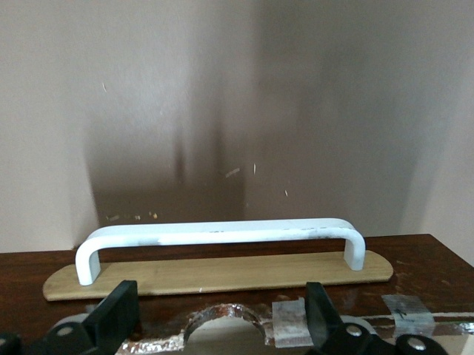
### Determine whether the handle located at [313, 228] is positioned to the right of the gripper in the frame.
yes

